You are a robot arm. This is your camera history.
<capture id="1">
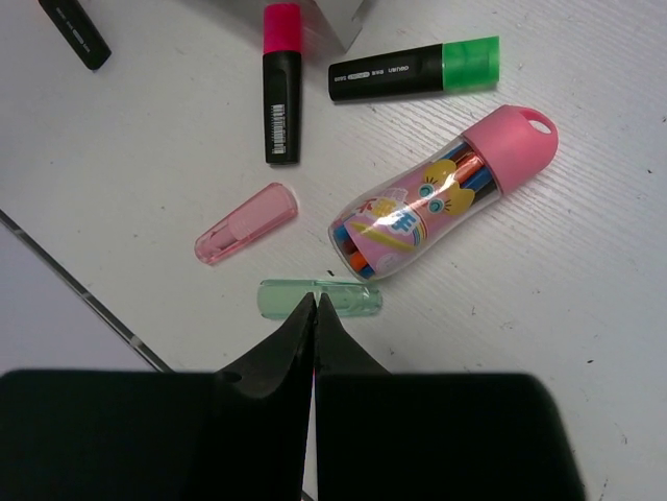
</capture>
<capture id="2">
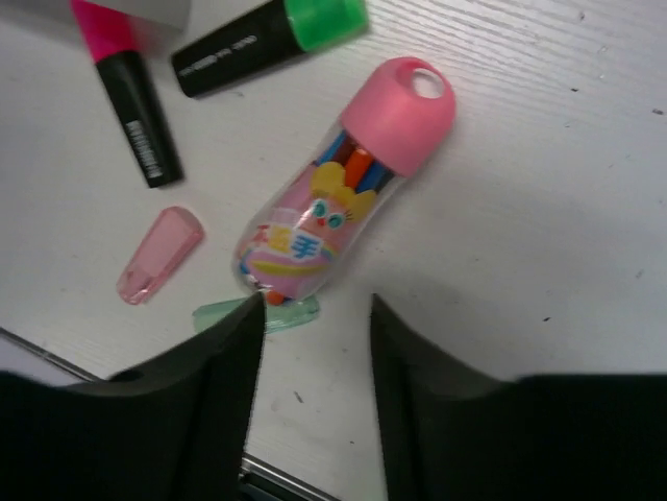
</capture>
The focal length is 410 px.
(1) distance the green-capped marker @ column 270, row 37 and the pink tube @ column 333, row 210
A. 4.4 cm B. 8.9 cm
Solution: B
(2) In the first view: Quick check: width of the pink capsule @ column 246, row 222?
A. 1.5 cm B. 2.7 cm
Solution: B
